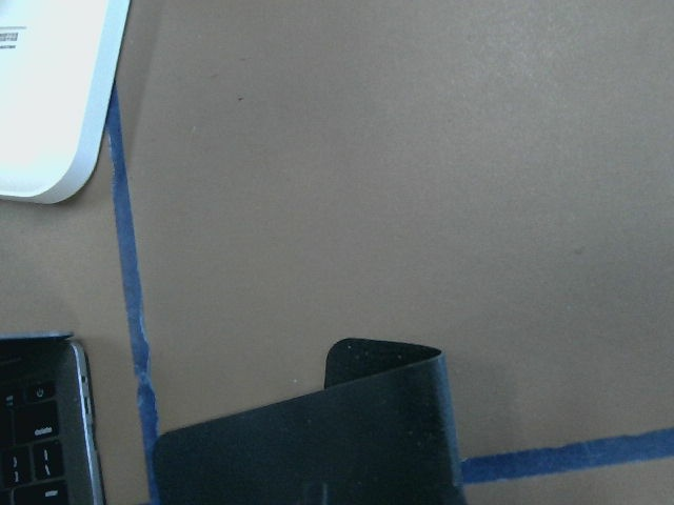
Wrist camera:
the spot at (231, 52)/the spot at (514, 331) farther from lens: spot at (231, 52)
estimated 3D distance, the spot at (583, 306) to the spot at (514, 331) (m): 0.028
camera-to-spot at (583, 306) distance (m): 0.189
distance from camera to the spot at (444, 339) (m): 0.200
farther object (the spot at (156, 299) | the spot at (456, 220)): spot at (156, 299)
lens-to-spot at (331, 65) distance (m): 0.231
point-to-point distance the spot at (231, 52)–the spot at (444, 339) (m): 0.175
